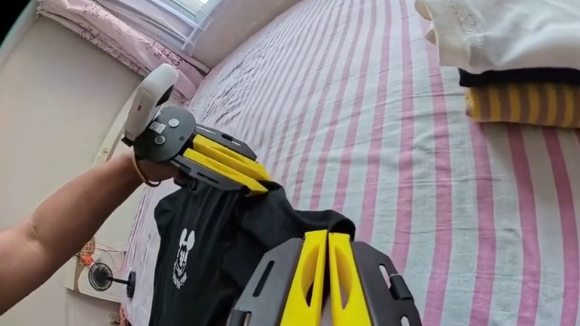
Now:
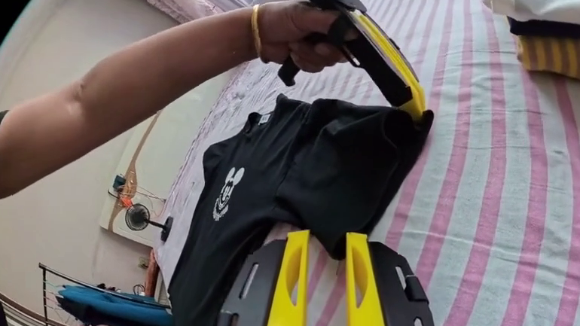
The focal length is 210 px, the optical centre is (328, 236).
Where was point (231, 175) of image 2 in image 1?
[184, 238]
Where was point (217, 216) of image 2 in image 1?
[177, 283]
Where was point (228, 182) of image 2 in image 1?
[182, 246]
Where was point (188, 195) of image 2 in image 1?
[147, 249]
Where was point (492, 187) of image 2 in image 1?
[436, 279]
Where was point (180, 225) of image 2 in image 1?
[143, 282]
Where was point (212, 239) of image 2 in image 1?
[178, 309]
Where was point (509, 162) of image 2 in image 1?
[454, 248]
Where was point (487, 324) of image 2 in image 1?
out of view
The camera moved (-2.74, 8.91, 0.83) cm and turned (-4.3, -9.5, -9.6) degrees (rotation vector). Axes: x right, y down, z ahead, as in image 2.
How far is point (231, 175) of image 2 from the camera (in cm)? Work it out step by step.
In image 1: (184, 238)
Lens distortion: too large to triangulate
Depth by eye ≈ 61.3 cm
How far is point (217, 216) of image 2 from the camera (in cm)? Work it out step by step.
In image 1: (177, 283)
Lens distortion: too large to triangulate
Depth by eye ≈ 58.3 cm
